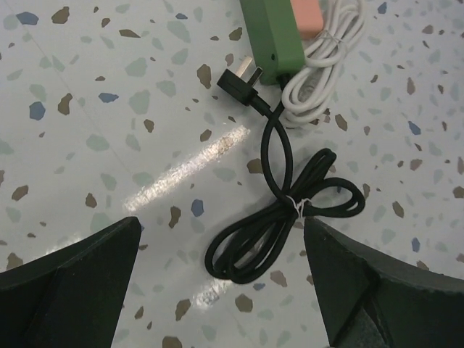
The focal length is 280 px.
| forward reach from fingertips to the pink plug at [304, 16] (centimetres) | 22.5 |
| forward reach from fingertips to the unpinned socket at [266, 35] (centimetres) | 18.6 |
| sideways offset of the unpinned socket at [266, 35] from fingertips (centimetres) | 3.7 right |
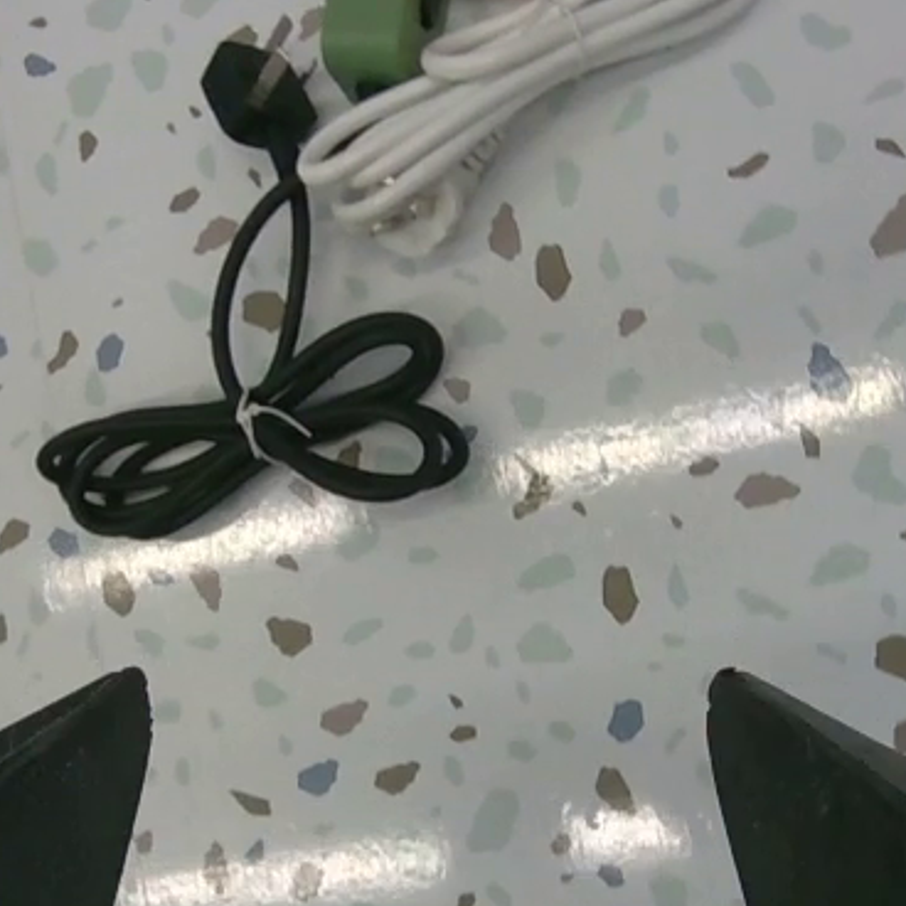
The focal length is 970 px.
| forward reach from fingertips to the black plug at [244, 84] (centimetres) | 27.0 |
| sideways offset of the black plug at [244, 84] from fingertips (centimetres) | 6.7 left |
